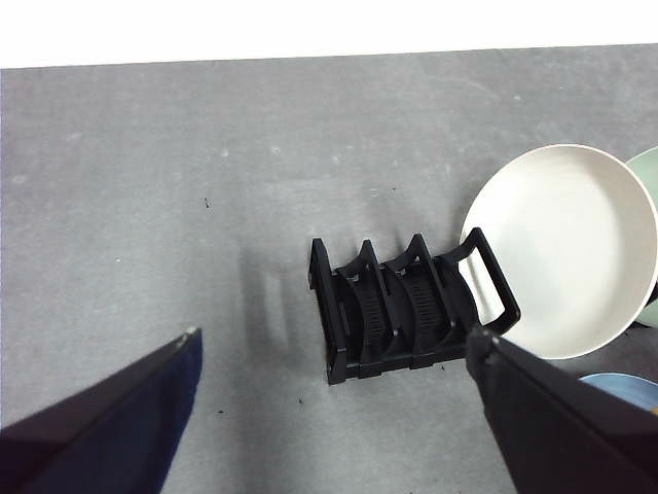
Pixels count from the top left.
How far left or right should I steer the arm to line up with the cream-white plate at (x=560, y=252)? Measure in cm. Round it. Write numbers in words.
Twenty-two centimetres to the right
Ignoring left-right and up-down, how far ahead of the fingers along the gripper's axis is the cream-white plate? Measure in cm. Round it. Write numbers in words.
Thirty-one centimetres
